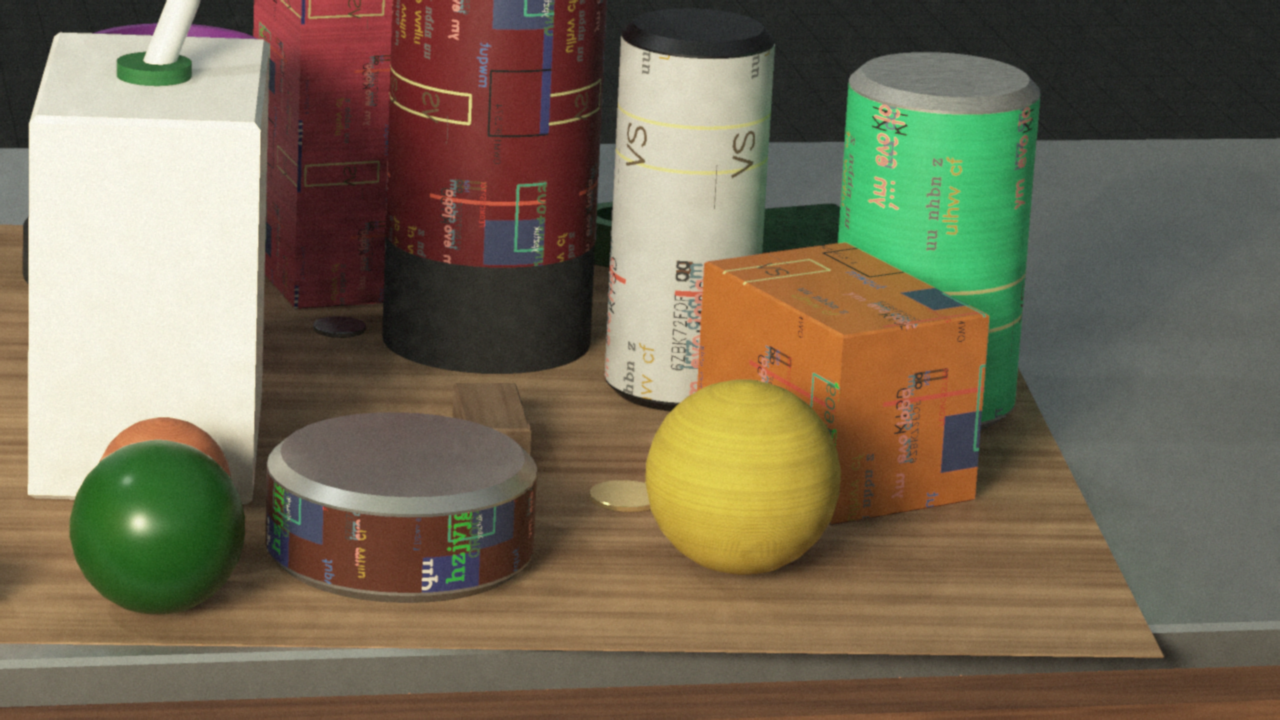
What's the distance from my viewpoint to the can near (947, 187)?
=> Approximately 1.49 metres.
Range to the coin near (620, 496)?
=> 1.45 metres from the camera.
Is the distance from the camera to the spot at (1067, 660) greater than the distance to the spot at (318, 348)? Return a boolean.
=> False
When you look at this photo, can you tell me which of the two, the spot at (781, 123) or the spot at (708, 143), is positioned farther away from the camera that took it?
=> The spot at (781, 123), by depth.
Tell me the distance between the camera and the box near (857, 367).
=> About 1.42 metres.
What's the range from the camera to the spot at (560, 546)?
=> Roughly 1.41 metres.
What's the distance from my viewpoint to the spot at (877, 560)?
=> Approximately 1.41 metres.
Please tell me the depth of the spot at (418, 197) as seen from the camera.
=> 1.55 metres, roughly.
